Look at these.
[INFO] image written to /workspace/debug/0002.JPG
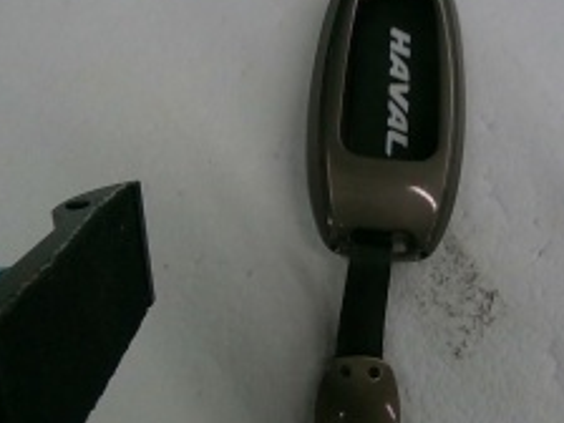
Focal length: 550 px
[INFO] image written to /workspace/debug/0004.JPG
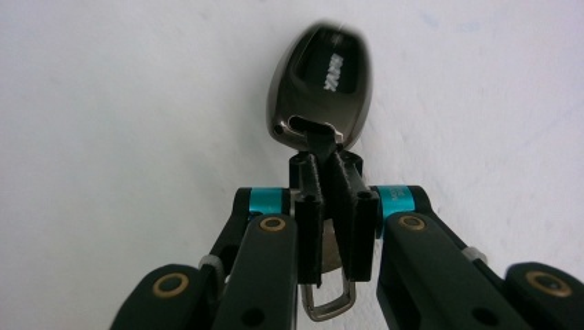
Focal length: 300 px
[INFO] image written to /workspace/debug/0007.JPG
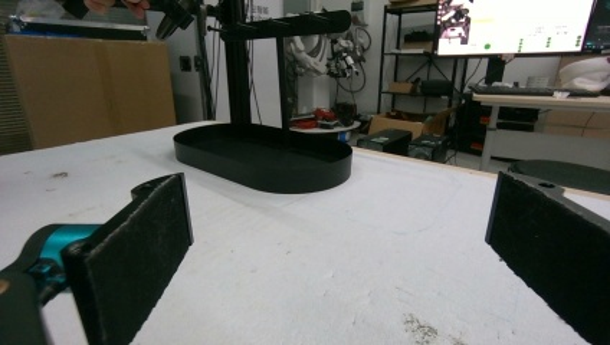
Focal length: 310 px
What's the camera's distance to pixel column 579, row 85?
around 132.4 cm
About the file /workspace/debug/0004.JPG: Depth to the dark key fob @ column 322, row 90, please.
around 10.5 cm
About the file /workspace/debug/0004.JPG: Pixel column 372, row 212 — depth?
around 7.9 cm
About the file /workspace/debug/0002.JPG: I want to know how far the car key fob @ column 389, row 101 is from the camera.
around 14.0 cm
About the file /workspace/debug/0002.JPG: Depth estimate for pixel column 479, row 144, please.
around 15.1 cm
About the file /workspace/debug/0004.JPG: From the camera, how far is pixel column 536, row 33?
around 16.7 cm
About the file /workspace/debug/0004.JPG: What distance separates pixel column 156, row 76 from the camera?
around 14.0 cm
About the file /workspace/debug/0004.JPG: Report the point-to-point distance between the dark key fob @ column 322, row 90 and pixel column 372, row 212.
around 4.8 cm
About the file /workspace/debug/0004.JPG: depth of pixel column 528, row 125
around 16.0 cm
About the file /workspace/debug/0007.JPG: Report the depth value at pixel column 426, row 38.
around 288.8 cm
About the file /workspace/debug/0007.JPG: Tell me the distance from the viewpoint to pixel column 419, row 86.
around 300.9 cm
